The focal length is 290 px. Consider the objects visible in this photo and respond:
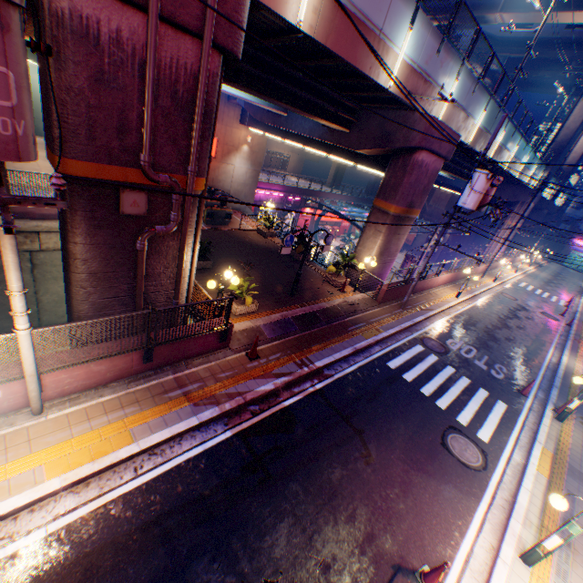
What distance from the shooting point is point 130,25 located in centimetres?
543

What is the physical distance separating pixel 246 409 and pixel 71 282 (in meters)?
5.61

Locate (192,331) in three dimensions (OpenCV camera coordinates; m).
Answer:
(-2.78, 1.12, 8.20)

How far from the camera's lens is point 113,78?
5648 millimetres

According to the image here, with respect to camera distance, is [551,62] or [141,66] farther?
[551,62]

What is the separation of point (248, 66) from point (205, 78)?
5585 mm

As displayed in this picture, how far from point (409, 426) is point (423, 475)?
1567 millimetres

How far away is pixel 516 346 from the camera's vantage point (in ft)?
56.9

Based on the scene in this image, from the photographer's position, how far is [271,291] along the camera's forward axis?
45.5 ft

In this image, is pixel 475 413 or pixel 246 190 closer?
pixel 475 413

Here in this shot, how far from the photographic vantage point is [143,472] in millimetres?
6195

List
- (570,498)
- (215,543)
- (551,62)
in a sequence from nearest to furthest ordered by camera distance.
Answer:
(215,543)
(570,498)
(551,62)

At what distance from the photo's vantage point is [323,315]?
1340 cm

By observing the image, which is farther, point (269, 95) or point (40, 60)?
point (269, 95)

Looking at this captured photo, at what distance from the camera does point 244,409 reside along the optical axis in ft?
27.0

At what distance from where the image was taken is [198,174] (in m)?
7.69

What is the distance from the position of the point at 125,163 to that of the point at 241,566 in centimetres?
844

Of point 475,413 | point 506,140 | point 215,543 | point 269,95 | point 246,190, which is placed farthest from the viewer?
point 246,190

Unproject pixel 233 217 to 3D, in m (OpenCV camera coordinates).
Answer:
(-4.49, -5.76, 22.61)

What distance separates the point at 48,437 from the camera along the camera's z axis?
6070 mm

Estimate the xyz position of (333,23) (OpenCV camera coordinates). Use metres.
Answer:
(1.27, -8.02, 8.71)

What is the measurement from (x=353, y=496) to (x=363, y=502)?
0.24m

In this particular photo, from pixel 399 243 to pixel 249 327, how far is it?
458 inches
